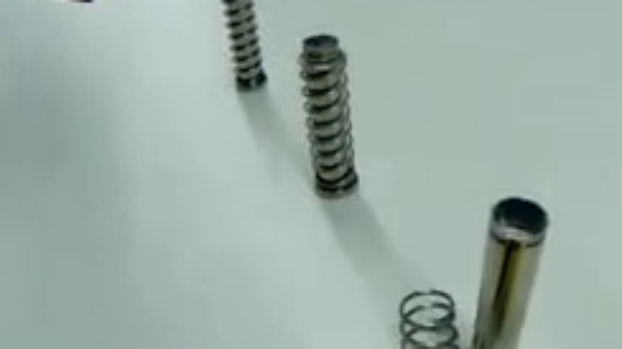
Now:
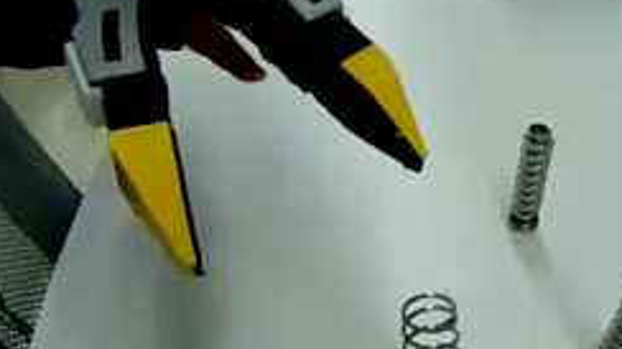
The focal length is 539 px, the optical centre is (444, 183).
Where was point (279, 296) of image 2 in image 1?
[18, 207]
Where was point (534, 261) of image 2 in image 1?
[259, 118]
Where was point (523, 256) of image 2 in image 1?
[250, 116]
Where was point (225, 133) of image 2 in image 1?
out of view
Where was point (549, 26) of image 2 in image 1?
out of view
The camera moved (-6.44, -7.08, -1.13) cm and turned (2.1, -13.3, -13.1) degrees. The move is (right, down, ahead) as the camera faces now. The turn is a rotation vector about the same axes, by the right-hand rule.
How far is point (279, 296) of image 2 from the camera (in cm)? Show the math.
Match in image 1: (18, 207)
Lens distortion: too large to triangulate
Depth ≈ 23.2 cm
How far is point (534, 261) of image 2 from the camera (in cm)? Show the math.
Match in image 1: (259, 118)
Lens distortion: too large to triangulate
Depth ≈ 25.9 cm
